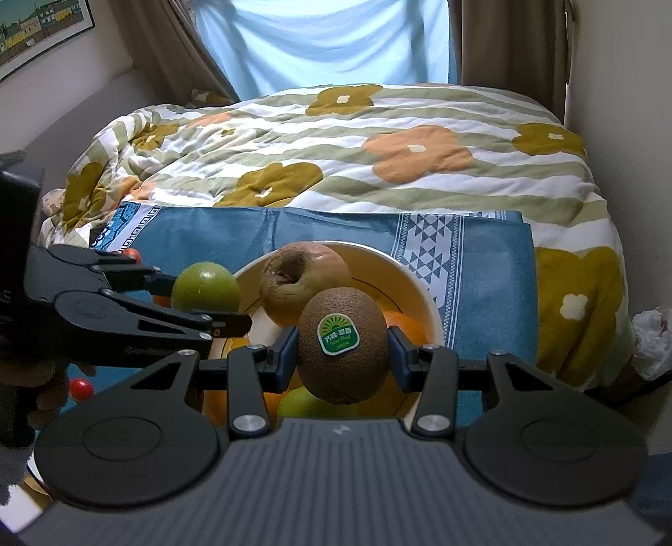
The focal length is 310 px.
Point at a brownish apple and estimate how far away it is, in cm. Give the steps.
Position in the image: (304, 268)
Opposite edges: (262, 305), (335, 252)
Apparent size = √((335 - 262)² + (305 - 252)²) = 90 px
Real size ≈ 6.8 cm
Distance from the camera = focal length · real size / apparent size = 310 · 6.8 / 90 = 23.4 cm
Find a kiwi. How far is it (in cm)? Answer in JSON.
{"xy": [351, 376], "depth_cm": 12.1}
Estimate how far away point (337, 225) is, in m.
0.353
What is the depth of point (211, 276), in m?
0.205
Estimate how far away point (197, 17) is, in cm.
122.7
